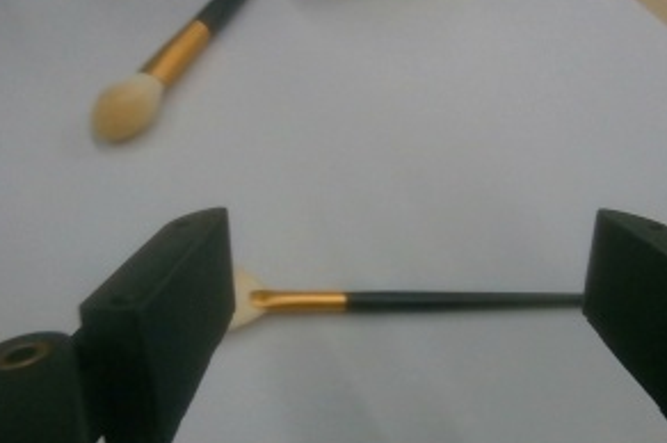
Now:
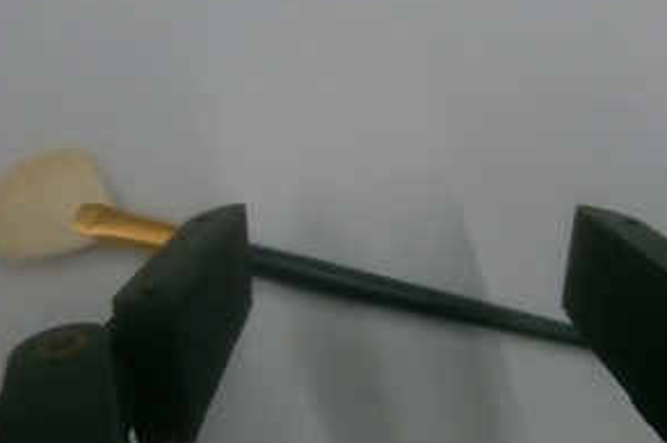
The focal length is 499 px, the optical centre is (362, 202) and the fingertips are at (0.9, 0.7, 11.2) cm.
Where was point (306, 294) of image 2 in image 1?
[374, 316]
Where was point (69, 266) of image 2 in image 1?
[250, 333]
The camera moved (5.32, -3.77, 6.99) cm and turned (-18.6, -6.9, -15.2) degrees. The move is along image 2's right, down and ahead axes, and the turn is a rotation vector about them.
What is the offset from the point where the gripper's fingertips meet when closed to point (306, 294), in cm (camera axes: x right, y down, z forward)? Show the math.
Same point in image 1: (374, 316)
Lens distortion: small
Without the rotation = (374, 316) rotated by (18.6, 6.9, 15.2) degrees = (425, 161)
Shift in y = 161 − 294 = -133 px
Pixels from centre = 161 − 202 = -41 px
Depth = (focal length × move down − pixels from centre × move ahead) / shift = (499 × (-3.77) − (-41) × 6.99) / (-133) = (-1881.23 − (-286.59)) / (-133) = -1594.64 / (-133) = 12.0 cm
Right of the camera = (x − centre x) × depth / focal length = (306 − 362) × 12.0 / 499 = -1.3 cm
Down from the camera = (y − centre y) × depth / focal length = (294 − 202) × 12.0 / 499 = 2.2 cm
Offset = (right, down, depth) − fingertips = (-1.3, 2.2, 12.0) − (0.9, 0.7, 11.2) = (-2.2, 1.5, 0.8) cm
Would the fingertips close on that exact spot? maybe
